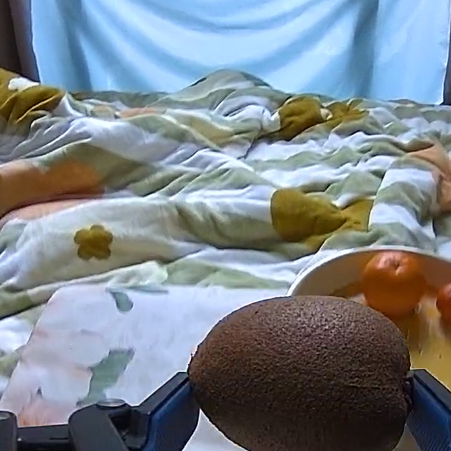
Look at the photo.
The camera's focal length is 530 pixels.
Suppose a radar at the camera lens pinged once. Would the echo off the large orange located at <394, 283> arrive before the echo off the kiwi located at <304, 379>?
no
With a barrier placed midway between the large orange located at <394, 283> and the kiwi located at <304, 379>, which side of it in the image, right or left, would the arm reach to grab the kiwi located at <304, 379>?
left
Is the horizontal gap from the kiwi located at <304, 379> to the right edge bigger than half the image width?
no
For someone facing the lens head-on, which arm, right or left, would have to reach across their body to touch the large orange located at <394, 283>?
right
